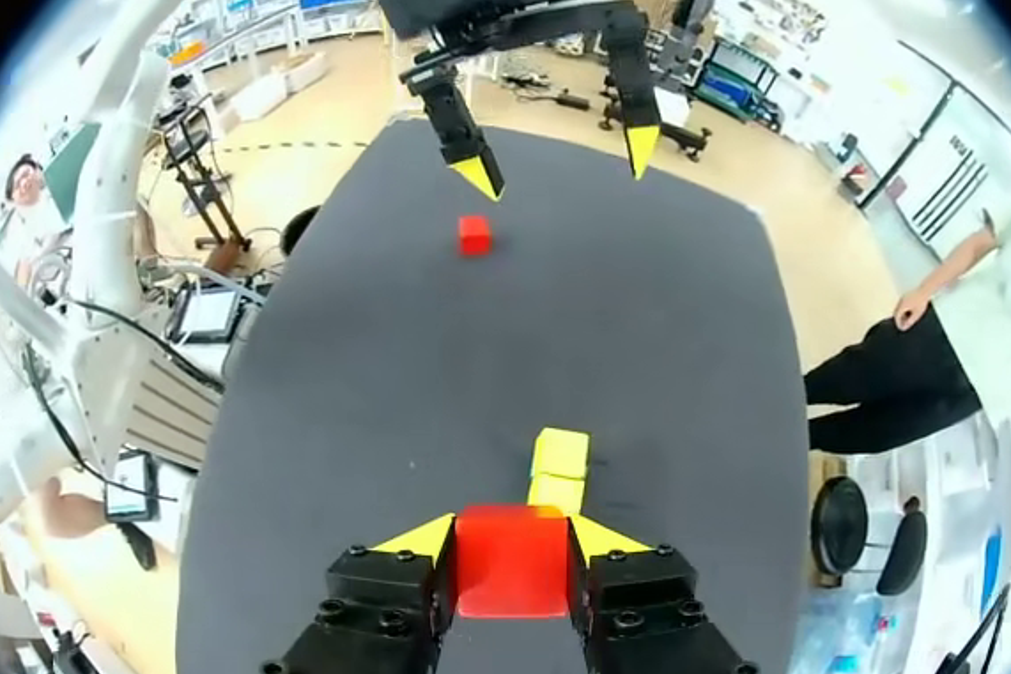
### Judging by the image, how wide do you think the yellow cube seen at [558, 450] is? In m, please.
About 0.035 meters.

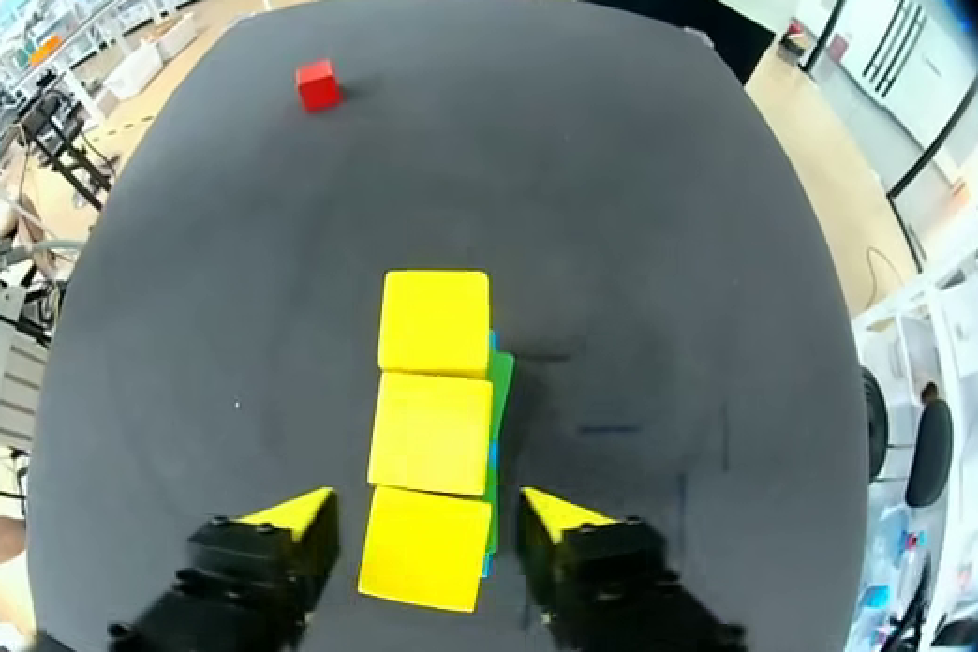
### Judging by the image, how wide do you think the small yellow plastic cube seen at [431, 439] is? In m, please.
About 0.030 meters.

